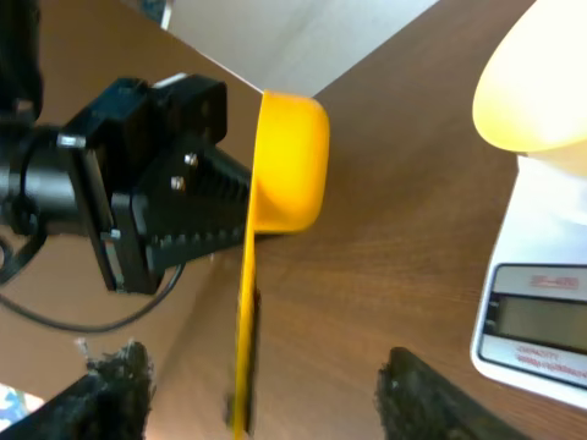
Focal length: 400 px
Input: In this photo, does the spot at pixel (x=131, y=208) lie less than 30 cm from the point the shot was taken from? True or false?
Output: True
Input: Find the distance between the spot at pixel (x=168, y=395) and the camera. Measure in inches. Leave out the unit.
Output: 27.7
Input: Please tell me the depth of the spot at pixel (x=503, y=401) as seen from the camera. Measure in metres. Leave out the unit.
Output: 0.217
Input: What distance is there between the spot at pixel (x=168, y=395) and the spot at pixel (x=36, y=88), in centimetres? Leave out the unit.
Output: 64.0
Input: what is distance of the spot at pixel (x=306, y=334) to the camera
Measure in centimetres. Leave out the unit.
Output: 41.8
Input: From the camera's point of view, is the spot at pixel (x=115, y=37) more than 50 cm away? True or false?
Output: True
